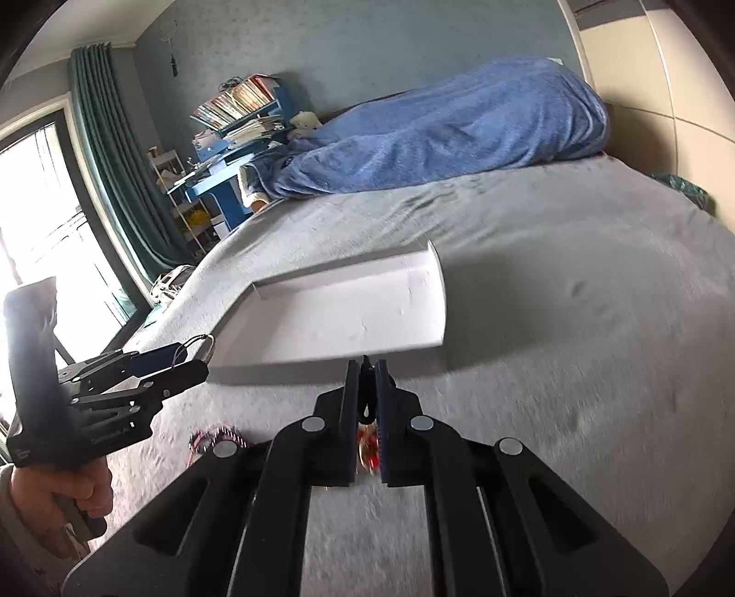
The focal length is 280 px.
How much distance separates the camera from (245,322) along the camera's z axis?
0.405m

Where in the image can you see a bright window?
(36, 206)

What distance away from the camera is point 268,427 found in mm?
236

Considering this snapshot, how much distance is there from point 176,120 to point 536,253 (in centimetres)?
253.5

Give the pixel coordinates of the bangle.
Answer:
(202, 349)

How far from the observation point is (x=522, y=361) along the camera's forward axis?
208mm

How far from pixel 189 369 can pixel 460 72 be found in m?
1.806

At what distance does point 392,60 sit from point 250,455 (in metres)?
1.837

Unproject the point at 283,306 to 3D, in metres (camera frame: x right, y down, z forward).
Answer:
(-0.119, 0.008, 0.410)

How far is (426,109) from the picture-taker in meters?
0.855

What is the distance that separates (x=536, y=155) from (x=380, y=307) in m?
0.714

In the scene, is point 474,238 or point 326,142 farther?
point 326,142

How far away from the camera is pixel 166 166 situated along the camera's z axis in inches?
65.04

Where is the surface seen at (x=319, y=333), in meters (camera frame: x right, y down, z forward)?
(-0.052, 0.038, 0.329)

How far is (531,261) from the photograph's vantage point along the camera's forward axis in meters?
0.313

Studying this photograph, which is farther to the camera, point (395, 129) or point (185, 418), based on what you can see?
point (395, 129)

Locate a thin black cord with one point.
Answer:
(366, 394)

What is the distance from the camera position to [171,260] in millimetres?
1728

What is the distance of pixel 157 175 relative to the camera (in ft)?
5.215

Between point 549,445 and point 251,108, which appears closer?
point 549,445
